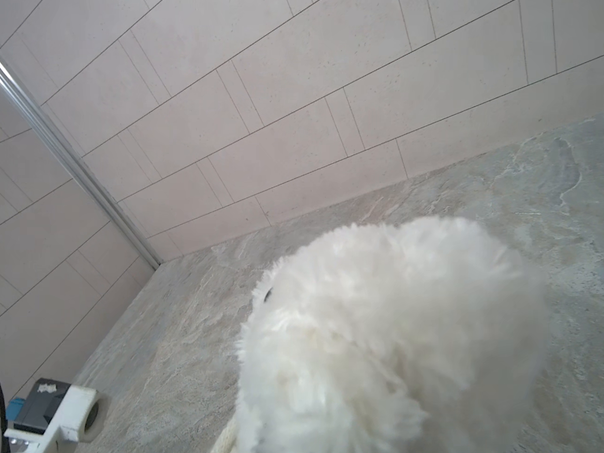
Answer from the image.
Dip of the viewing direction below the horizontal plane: 27 degrees
